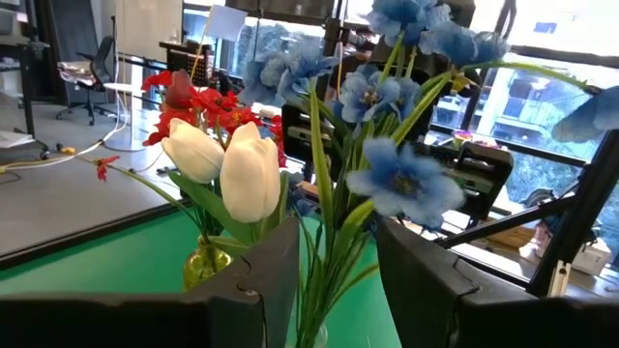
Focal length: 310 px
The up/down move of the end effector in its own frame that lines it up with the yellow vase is 181 mm down.
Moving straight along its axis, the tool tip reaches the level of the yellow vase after 242 mm.
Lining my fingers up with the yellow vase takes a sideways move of 145 mm to the left.
